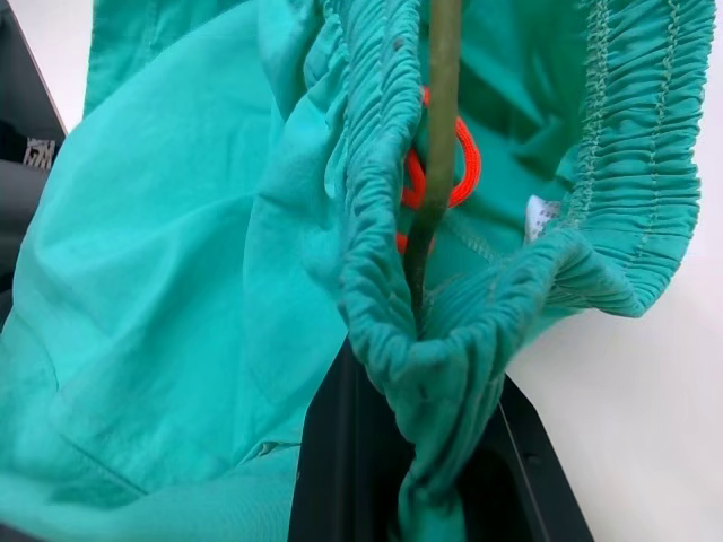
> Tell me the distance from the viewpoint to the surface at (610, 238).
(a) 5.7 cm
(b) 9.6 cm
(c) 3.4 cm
b
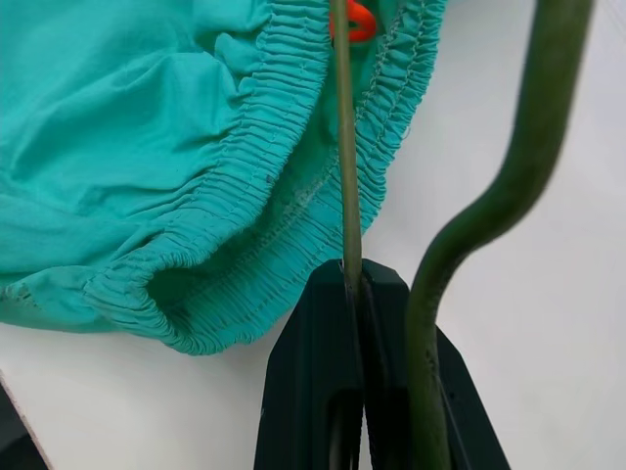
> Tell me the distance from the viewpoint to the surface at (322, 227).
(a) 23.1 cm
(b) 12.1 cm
b
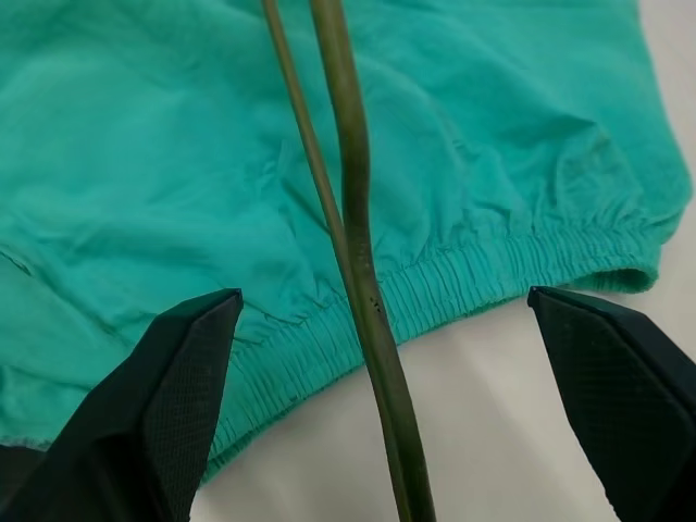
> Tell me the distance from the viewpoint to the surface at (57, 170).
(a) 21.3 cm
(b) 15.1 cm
b
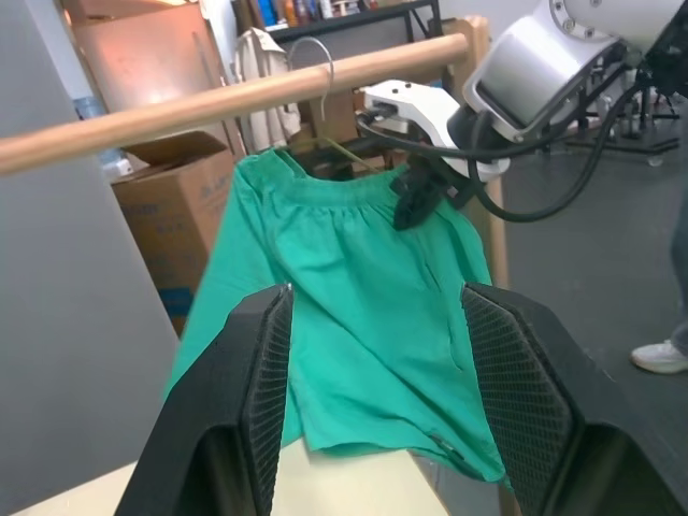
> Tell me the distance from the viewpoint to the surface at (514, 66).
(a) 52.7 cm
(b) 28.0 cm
b
